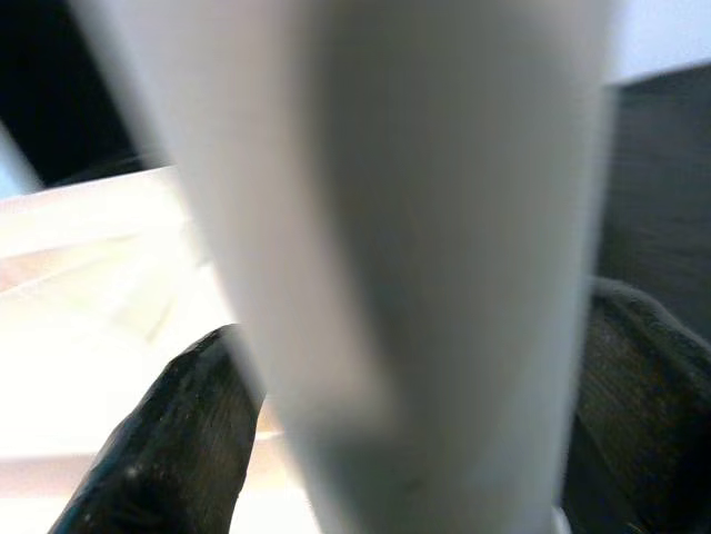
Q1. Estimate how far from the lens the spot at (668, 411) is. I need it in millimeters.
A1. about 64 millimeters

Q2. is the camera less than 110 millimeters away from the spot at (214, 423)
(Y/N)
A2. Y

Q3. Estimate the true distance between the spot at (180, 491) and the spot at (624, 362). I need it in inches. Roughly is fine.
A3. about 3 inches

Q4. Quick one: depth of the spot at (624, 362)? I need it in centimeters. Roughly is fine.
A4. about 7 centimeters

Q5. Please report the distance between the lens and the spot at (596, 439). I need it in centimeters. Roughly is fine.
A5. about 7 centimeters

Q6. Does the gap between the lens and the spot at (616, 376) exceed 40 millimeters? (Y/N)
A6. Y

